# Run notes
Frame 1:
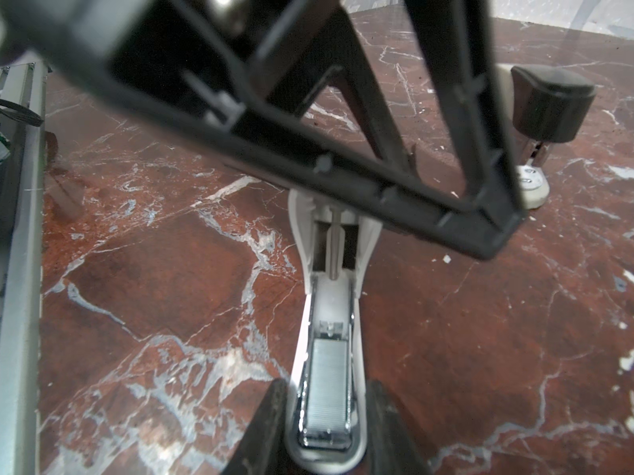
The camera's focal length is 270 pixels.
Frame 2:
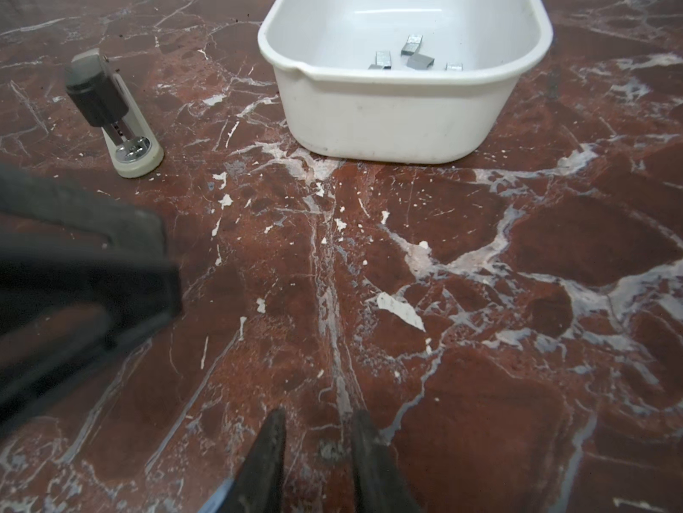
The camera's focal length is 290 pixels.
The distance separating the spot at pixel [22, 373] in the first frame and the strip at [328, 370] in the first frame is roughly 13 cm.
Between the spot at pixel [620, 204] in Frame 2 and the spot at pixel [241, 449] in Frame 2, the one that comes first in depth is the spot at pixel [241, 449] in Frame 2.
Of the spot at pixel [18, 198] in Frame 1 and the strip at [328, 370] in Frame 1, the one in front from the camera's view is the strip at [328, 370] in Frame 1.
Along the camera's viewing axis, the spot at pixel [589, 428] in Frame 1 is 9 cm out.
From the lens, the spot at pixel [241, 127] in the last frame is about 24 cm away.
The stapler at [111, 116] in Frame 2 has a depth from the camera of 18 cm.
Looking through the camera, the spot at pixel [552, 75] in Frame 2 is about 26 cm away.
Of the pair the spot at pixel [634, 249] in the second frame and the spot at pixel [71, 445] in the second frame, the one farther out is the spot at pixel [634, 249] in the second frame.
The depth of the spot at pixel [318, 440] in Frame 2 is 12 cm.
